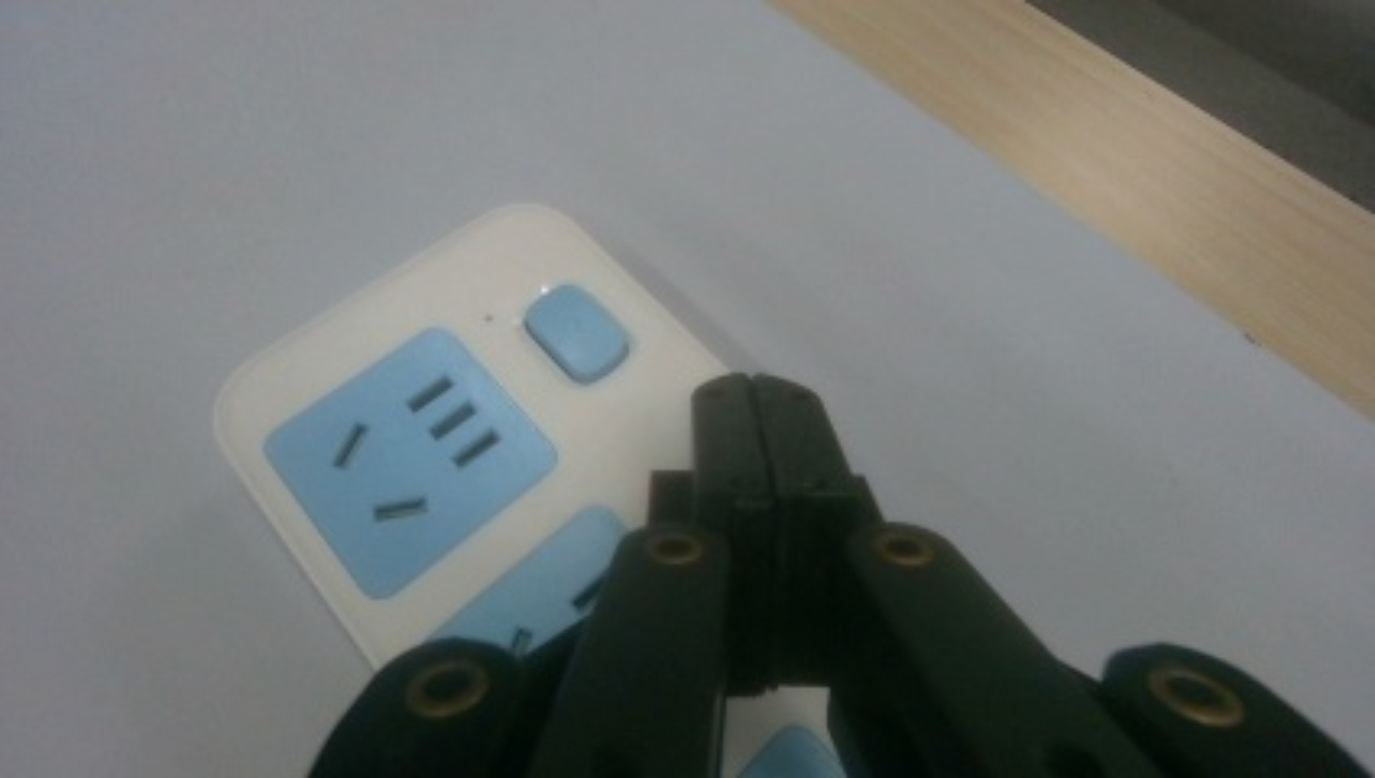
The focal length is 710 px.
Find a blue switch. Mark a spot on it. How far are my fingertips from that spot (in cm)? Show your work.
Where the fingertips would meet: pixel (742, 429), depth ≈ 11.2 cm
Blue switch: pixel (575, 332), depth ≈ 12.2 cm
Forward = object depth - fingertip depth = 12.2 - 11.2 = 1.0 cm
Right of the fingertips ≈ -2.8 cm
Down from the fingertips ≈ -1.6 cm
Total distance = √(forward² + right² + down²) = √(1.0² + (-2.8)² + (-1.6)²) = 3.4 cm
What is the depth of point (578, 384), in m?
0.119
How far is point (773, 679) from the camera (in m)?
0.080
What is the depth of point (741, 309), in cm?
16.3
